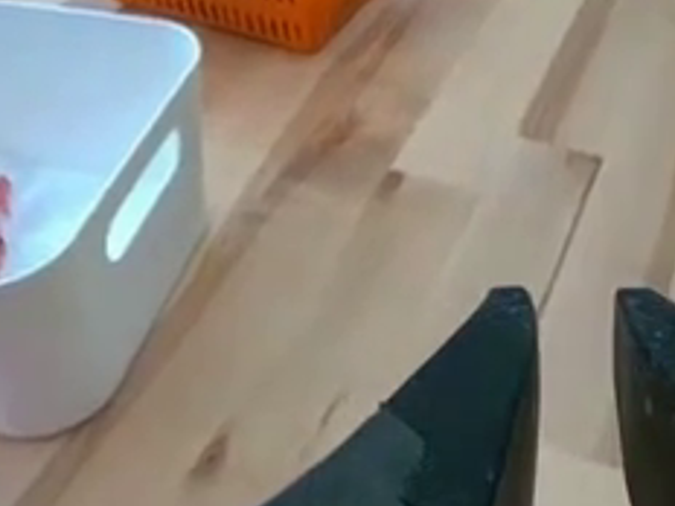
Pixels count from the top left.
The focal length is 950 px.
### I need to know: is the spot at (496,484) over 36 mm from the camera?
Yes

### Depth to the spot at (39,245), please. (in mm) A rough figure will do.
Close to 387 mm.

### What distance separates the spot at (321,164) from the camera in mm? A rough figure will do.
It's about 426 mm away.

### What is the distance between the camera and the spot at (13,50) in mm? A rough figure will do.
It's about 386 mm away.

